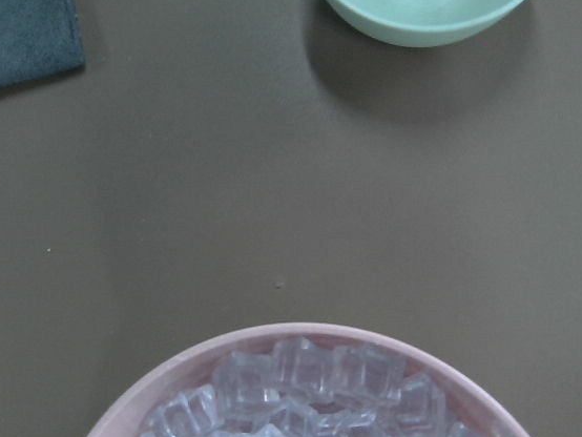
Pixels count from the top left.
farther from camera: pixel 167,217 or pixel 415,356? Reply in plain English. Of pixel 167,217 and pixel 415,356, the more remote from the camera is pixel 167,217.
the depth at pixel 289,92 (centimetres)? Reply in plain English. The depth of pixel 289,92 is 29.8 centimeters.
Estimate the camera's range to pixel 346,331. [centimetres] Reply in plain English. The distance between the camera and pixel 346,331 comes out to 20.3 centimeters.
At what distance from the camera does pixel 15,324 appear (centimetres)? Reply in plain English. Pixel 15,324 is at a depth of 29.7 centimeters.
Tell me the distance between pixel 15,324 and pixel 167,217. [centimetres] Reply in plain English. From pixel 15,324 to pixel 167,217 it is 11.3 centimeters.
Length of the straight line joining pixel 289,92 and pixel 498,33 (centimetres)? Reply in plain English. The direct distance between pixel 289,92 and pixel 498,33 works out to 12.9 centimeters.
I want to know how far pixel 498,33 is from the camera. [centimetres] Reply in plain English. In this image, the depth of pixel 498,33 is roughly 28.8 centimeters.
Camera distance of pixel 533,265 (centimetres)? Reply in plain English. The distance between the camera and pixel 533,265 comes out to 26.8 centimeters.
